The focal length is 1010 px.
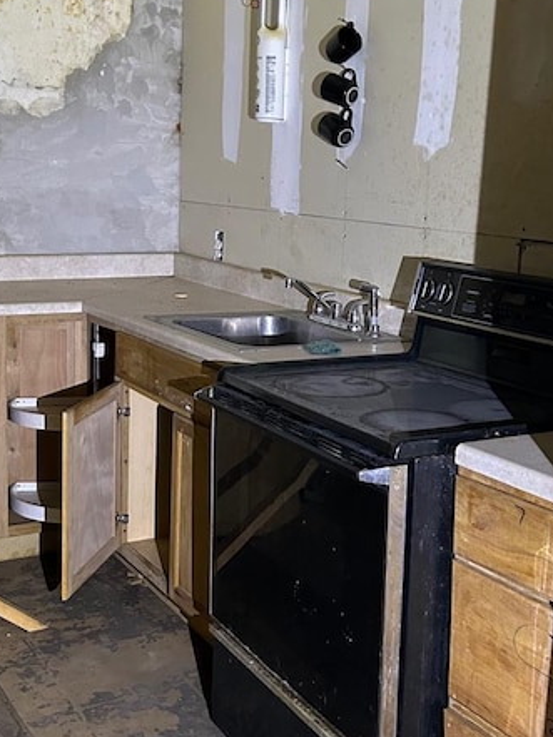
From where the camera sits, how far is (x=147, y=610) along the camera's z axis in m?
3.11

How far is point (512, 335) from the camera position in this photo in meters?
2.20

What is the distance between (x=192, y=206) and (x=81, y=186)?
429 millimetres

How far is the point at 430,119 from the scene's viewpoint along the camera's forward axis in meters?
2.65

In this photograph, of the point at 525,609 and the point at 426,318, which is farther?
the point at 426,318

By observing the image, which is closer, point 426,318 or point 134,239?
point 426,318

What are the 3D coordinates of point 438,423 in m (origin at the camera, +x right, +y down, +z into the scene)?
(0.30, 0.10, 1.85)

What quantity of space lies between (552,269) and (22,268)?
2175 millimetres

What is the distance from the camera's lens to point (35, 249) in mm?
3817

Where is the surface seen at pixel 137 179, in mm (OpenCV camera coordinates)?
(-541, -741, 3964)

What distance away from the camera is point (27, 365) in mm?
3235

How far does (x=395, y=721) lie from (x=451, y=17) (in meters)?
1.71

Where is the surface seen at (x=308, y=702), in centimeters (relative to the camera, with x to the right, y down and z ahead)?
(6, 66, 202)

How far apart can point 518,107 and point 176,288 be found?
1713 mm

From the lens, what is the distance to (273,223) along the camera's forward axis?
3.39 metres

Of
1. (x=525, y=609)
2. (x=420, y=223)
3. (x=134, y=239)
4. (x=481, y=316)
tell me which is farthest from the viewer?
(x=134, y=239)

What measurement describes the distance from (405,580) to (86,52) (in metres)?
2.70

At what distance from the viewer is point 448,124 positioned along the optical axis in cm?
259

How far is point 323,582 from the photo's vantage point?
6.29 feet

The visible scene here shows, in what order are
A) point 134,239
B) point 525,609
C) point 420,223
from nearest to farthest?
1. point 525,609
2. point 420,223
3. point 134,239

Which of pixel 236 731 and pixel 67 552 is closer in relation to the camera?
pixel 236 731

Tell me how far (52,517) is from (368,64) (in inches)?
67.2

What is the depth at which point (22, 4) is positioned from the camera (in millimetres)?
3633
